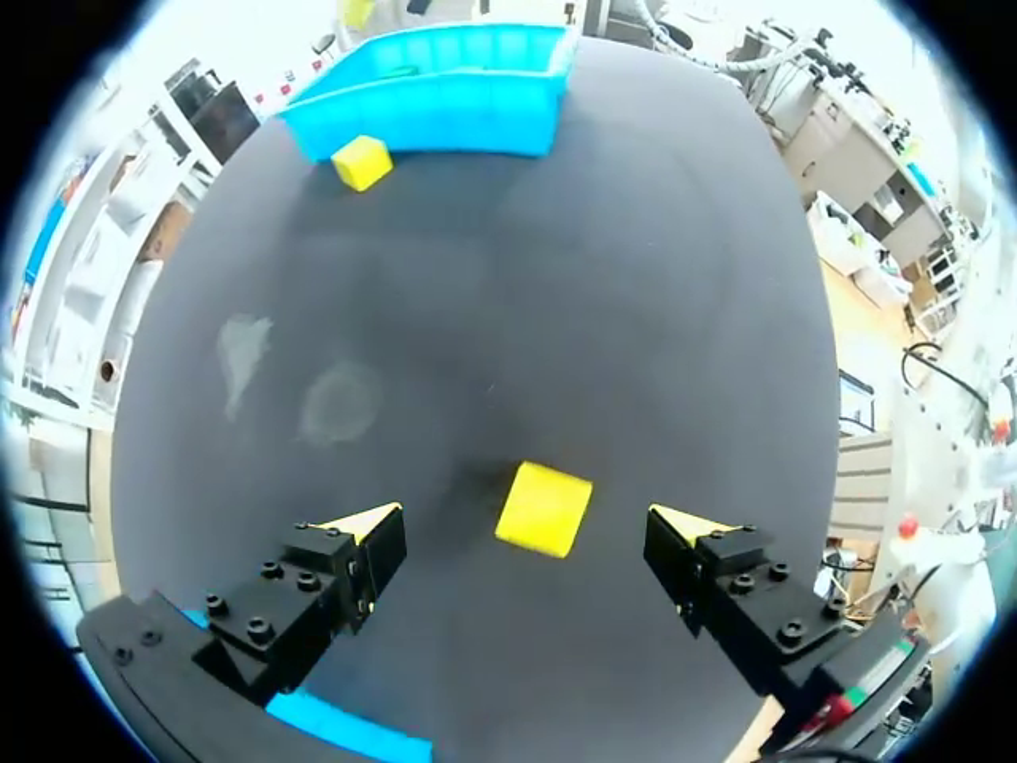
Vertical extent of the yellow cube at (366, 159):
1.2 inches
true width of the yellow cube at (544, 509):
1.2 inches
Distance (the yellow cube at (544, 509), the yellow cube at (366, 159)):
9.7 inches
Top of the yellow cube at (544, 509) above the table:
1.2 inches
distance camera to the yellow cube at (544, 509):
4.9 inches
